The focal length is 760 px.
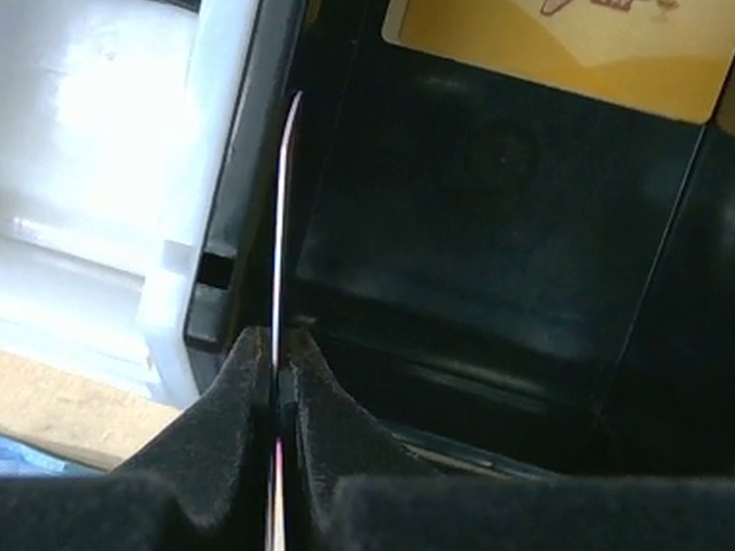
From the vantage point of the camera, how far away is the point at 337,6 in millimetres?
175

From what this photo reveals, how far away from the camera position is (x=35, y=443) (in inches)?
9.98

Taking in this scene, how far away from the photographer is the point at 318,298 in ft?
0.77

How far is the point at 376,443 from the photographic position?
90 millimetres

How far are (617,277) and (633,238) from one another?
0.038 feet

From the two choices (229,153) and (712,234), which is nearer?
(229,153)

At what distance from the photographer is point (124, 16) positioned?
0.726 ft

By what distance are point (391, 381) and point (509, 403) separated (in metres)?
0.04

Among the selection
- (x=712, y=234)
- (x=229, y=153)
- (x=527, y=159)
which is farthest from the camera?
(x=527, y=159)

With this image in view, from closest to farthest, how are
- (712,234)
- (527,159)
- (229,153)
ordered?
(229,153)
(712,234)
(527,159)

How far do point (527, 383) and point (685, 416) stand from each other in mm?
53

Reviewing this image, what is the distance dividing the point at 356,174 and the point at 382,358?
55mm

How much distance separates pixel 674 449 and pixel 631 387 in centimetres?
3.2

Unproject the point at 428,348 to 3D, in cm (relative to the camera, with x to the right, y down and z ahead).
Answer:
(1.8, 2.2, 23.2)

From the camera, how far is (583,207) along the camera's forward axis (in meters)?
0.22

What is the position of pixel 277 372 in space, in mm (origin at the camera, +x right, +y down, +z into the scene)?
(-14, 15, 117)

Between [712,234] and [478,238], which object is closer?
[712,234]

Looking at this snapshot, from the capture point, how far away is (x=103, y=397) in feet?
0.81

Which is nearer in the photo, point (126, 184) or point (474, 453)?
point (474, 453)

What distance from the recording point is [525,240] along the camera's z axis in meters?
0.22

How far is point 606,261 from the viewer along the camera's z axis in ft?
0.73

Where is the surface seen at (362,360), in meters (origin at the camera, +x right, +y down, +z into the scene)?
(-0.002, 0.025, 0.227)

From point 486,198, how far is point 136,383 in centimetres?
11.1
